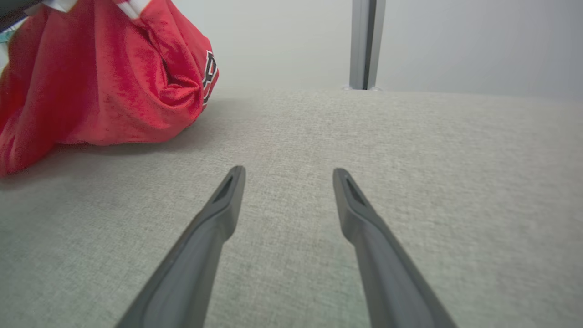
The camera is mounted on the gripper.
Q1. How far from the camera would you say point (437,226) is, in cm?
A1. ~12.4 centimetres

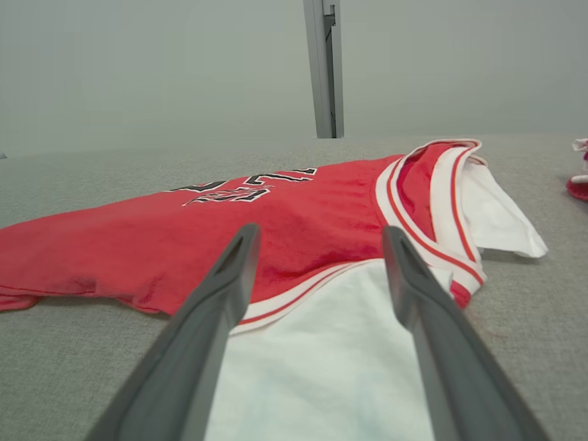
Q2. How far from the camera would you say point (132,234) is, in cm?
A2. ~21.8 centimetres

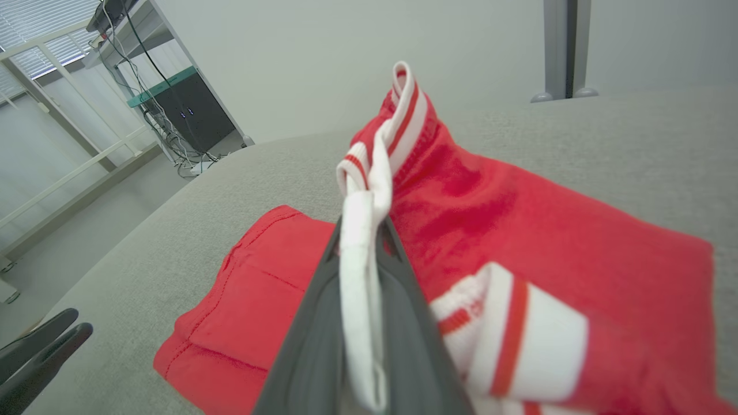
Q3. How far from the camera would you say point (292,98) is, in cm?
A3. ~84.4 centimetres

